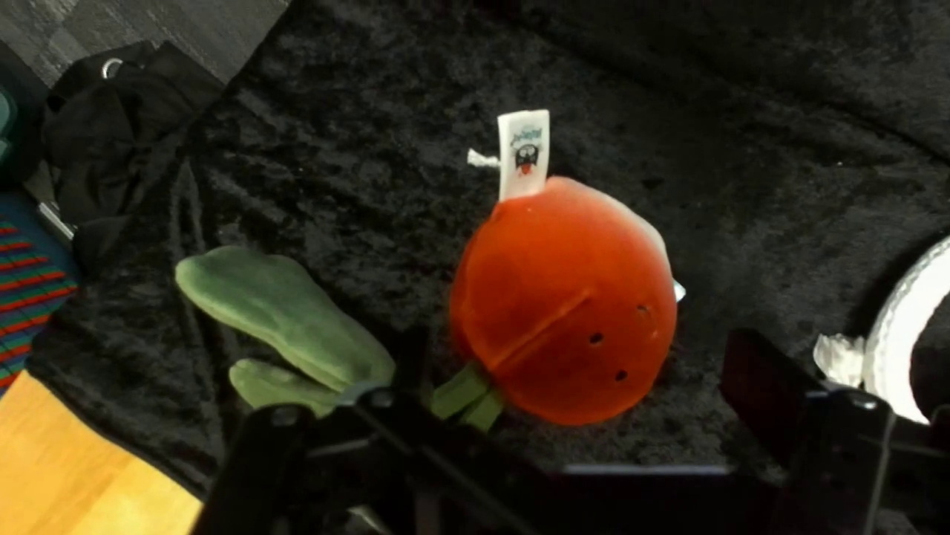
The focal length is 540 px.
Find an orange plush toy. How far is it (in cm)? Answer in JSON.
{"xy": [565, 297], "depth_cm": 14.8}
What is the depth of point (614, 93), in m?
0.205
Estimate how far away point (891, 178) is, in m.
0.199
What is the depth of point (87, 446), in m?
0.256
